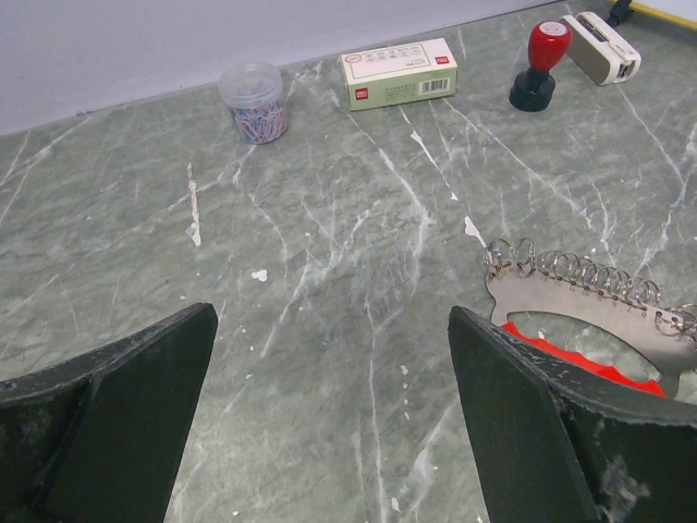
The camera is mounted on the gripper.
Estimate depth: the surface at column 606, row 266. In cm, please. 32.9cm
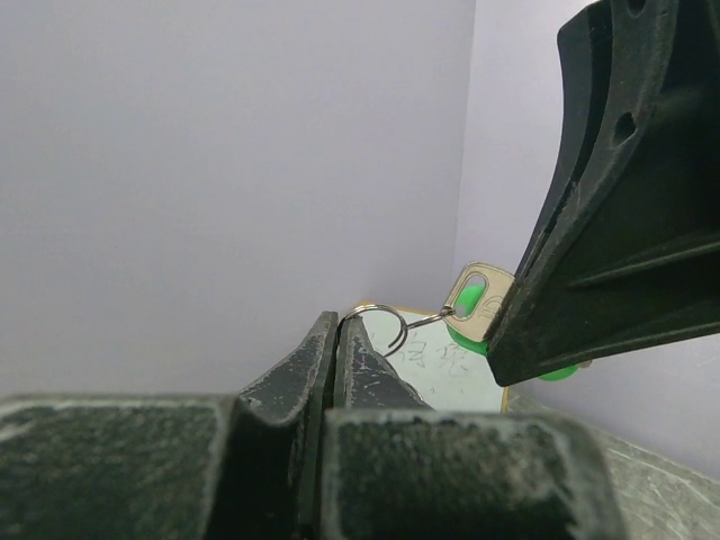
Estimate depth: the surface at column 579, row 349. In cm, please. 13.6cm
